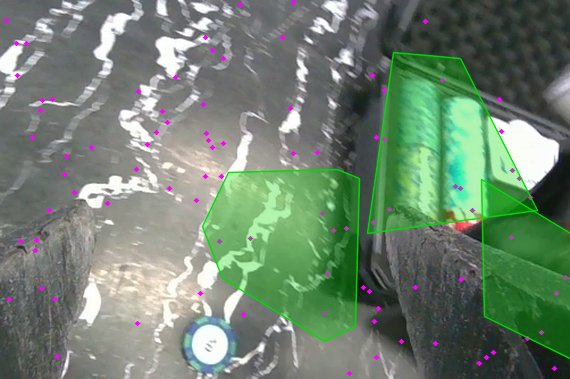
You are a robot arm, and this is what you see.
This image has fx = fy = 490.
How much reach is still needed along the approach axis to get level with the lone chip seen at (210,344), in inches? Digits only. 1.7
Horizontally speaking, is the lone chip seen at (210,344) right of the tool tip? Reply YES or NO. NO
